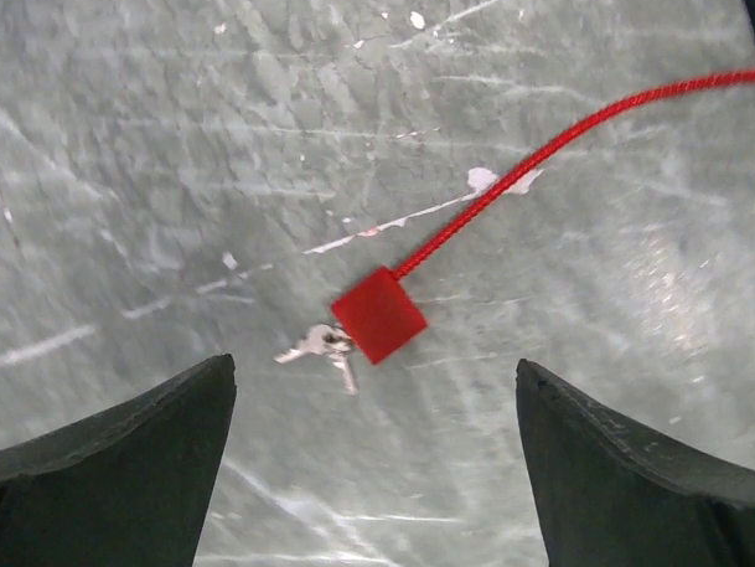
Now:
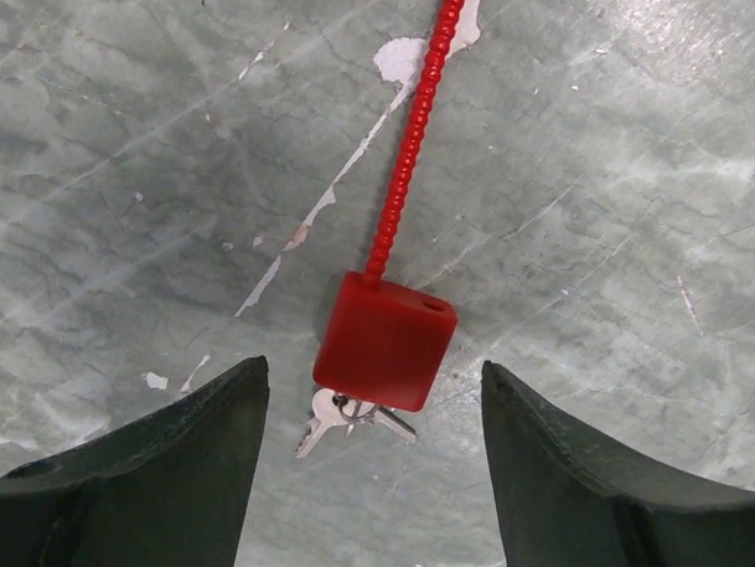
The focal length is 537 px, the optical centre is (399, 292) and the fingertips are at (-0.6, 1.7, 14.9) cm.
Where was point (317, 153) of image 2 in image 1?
[410, 196]
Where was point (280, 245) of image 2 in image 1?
[358, 230]
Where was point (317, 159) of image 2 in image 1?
[408, 199]
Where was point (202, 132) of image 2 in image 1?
[359, 149]
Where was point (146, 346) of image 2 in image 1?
[241, 238]
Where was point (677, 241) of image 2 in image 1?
[569, 363]
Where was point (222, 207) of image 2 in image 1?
[341, 191]
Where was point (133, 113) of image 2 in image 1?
[332, 118]
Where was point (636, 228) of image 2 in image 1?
[551, 342]
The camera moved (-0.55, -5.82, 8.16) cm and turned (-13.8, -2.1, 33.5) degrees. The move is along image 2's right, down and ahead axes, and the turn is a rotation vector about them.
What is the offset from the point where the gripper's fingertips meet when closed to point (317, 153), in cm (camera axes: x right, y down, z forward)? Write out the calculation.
In image 1: (410, 196)
Lens distortion: small
With the camera's turn undone = (410, 196) rotated by (13.8, 2.1, -33.5) degrees = (333, 67)
Disparity in y = 67 - 153 = -86 px
Pixels from centre = 67 - 292 = -225 px
Depth = (focal length * move down - pixels from centre * move ahead) / disparity = (537 * (-5.82) - (-225) * 8.16) / (-86) = (-3125.34 - (-1836)) / (-86) = -1289.34 / (-86) = 15.0 cm
Right of the camera = (x - centre x) * depth / focal length = (317 - 399) * 15.0 / 537 = -2.3 cm
Down from the camera = (y - centre y) * depth / focal length = (153 - 292) * 15.0 / 537 = -3.9 cm
Offset = (right, down, depth) - fingertips = (-2.3, -3.9, 15.0) - (-0.6, 1.7, 14.9) = (-1.7, -5.6, 0.1) cm
Between the fingers? no
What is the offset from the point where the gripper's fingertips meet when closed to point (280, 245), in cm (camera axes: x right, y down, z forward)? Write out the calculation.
In image 1: (358, 230)
Lens distortion: small
With the camera's turn undone = (358, 230) rotated by (13.8, 2.1, -33.5) degrees = (308, 130)
Disparity in y = 130 - 245 = -115 px
Pixels from centre = 130 - 292 = -162 px
Depth = (focal length * move down - pixels from centre * move ahead) / disparity = (537 * (-5.82) - (-162) * 8.16) / (-115) = (-3125.34 - (-1321.92)) / (-115) = -1803.42 / (-115) = 15.7 cm
Right of the camera = (x - centre x) * depth / focal length = (280 - 399) * 15.7 / 537 = -3.5 cm
Down from the camera = (y - centre y) * depth / focal length = (245 - 292) * 15.7 / 537 = -1.4 cm
Offset = (right, down, depth) - fingertips = (-3.5, -1.4, 15.7) - (-0.6, 1.7, 14.9) = (-2.9, -3.1, 0.8) cm
Between the fingers? no
